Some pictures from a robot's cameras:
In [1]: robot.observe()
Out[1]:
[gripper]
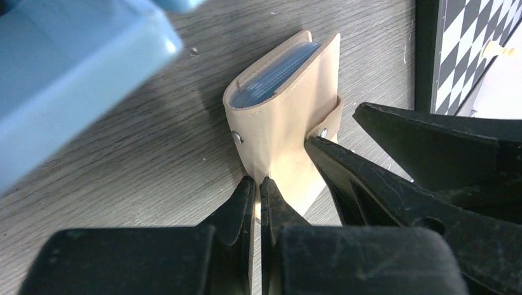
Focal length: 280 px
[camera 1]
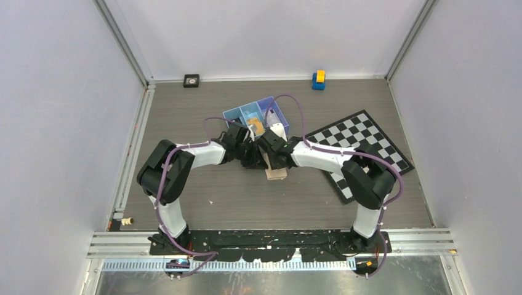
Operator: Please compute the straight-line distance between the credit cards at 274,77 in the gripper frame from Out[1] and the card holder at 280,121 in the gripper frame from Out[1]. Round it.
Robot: approx. 2 centimetres
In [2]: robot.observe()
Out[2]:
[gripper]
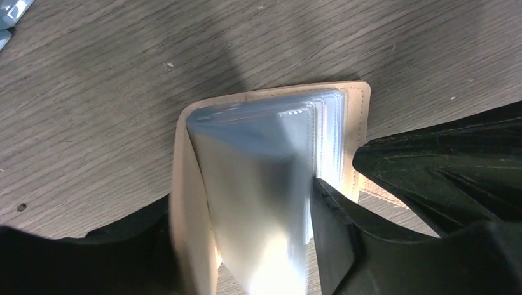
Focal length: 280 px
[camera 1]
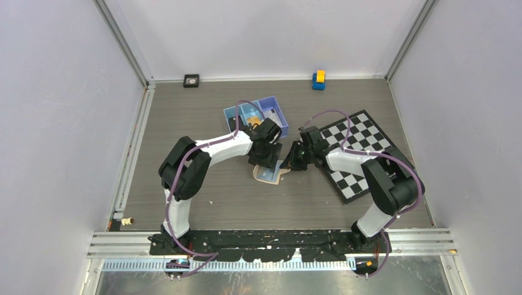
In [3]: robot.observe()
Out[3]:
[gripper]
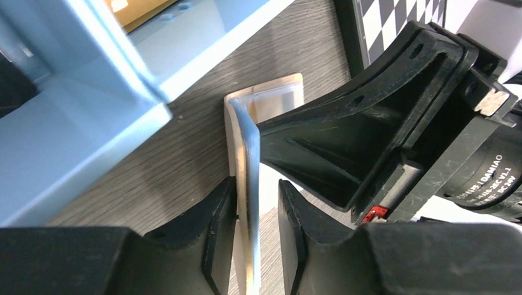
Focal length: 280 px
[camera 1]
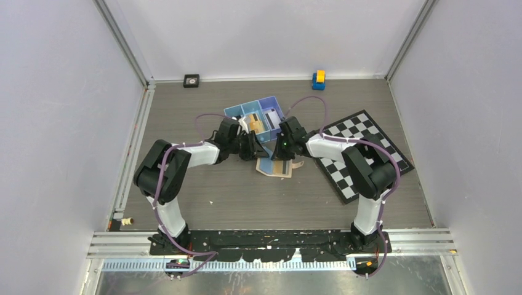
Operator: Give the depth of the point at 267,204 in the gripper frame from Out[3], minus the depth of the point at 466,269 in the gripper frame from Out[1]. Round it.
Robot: 16 centimetres
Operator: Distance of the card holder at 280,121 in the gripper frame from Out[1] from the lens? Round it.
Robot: approx. 12 centimetres
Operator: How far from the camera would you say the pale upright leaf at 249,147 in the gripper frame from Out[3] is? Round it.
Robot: approx. 12 centimetres
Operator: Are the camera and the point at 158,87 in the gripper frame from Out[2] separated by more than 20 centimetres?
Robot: no
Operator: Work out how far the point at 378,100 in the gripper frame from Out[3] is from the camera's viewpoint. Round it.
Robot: approx. 12 centimetres
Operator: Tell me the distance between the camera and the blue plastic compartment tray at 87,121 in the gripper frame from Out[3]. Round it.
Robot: approx. 6 centimetres
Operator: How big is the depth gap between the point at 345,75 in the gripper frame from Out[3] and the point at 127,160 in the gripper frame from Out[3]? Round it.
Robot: approx. 16 centimetres
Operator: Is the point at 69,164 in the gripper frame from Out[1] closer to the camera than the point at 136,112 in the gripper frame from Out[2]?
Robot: yes
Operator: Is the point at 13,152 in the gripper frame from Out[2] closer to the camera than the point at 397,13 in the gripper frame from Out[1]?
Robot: yes
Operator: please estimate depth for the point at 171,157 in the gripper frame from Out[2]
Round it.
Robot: approx. 14 centimetres
